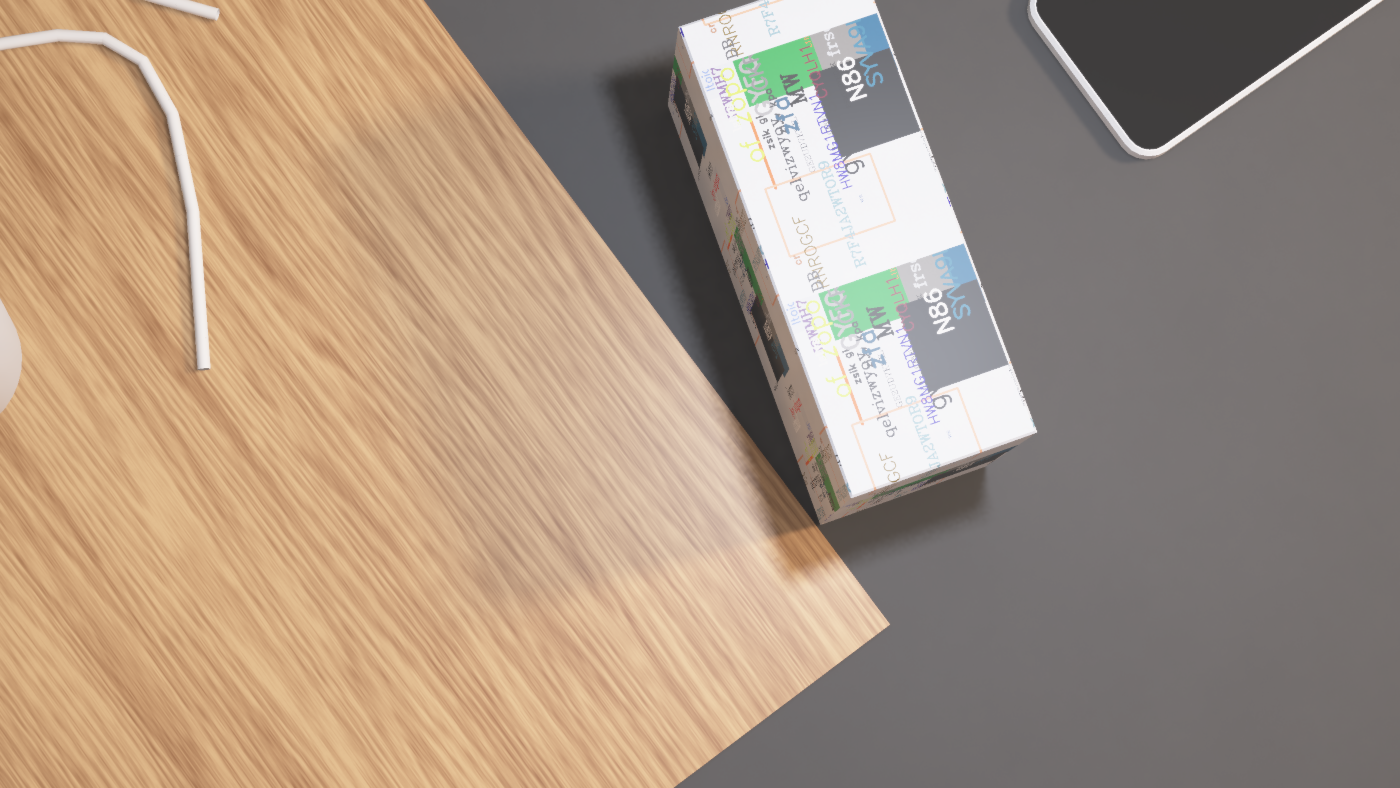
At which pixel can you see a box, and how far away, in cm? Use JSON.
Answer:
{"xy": [843, 250], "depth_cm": 75.0}

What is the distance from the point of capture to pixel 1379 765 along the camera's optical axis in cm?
83.2

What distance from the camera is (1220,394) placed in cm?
84.9

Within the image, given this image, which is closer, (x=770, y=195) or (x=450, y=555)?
(x=770, y=195)

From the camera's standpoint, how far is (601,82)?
0.854 metres

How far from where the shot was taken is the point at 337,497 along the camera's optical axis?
82.6 cm

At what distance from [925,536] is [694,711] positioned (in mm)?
104

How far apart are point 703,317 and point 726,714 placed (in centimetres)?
14.3

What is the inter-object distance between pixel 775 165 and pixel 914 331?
0.230ft

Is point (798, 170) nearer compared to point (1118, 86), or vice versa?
point (798, 170)

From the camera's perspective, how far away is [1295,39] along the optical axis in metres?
0.861

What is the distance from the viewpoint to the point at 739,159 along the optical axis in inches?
29.64

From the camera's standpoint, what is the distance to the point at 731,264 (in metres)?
0.830

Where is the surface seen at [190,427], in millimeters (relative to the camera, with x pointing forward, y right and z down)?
(827, -181, 12)

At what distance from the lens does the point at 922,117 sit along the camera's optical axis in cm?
85.9

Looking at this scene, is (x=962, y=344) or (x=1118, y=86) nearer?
(x=962, y=344)

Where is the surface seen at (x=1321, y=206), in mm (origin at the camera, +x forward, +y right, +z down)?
(861, 230, -69)

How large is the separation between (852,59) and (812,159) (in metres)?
0.036
